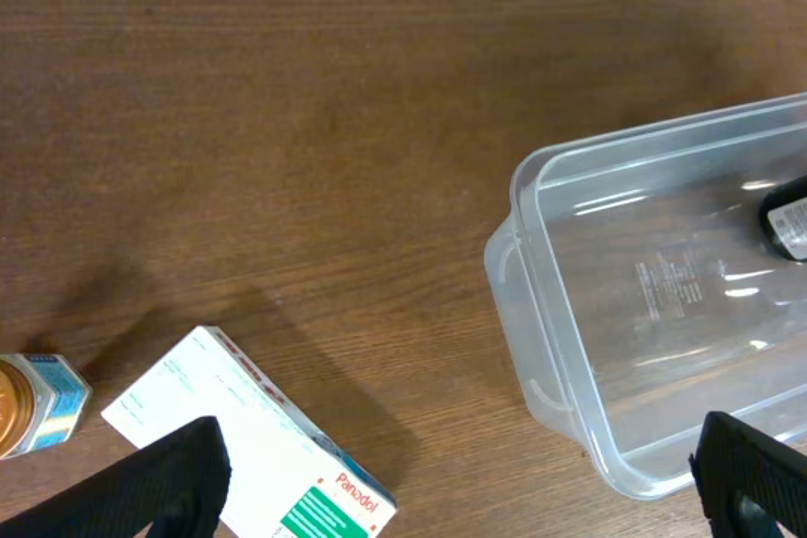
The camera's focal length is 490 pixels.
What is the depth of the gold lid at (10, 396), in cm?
17.9
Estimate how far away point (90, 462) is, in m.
0.215
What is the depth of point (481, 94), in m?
0.294
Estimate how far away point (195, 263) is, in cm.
24.1
